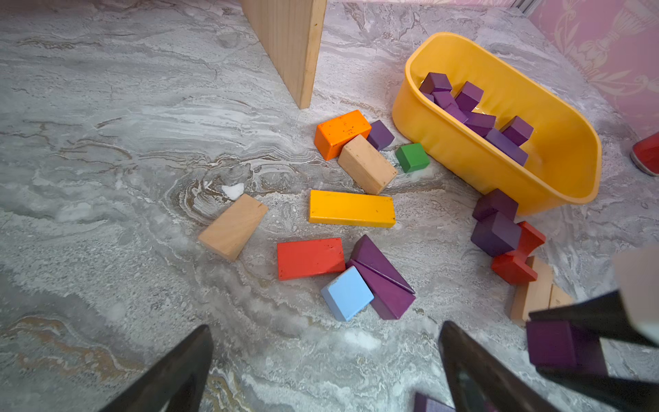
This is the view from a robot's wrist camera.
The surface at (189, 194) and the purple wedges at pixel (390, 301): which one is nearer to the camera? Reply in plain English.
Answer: Comparing the surface at (189, 194) with the purple wedges at pixel (390, 301), the nearer to the camera is the purple wedges at pixel (390, 301).
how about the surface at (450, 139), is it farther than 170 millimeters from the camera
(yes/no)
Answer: yes
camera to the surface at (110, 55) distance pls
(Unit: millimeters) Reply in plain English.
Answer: The depth of the surface at (110, 55) is 272 millimeters.
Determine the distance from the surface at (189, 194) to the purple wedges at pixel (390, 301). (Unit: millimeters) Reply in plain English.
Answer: Between the surface at (189, 194) and the purple wedges at pixel (390, 301), the distance is 206 millimeters.
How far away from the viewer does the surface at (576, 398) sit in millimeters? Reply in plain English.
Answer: In this image, the depth of the surface at (576, 398) is roughly 219 millimeters.
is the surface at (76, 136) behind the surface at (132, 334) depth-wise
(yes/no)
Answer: yes
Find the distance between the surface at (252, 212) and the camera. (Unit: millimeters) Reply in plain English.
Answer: In this image, the depth of the surface at (252, 212) is roughly 223 millimeters.
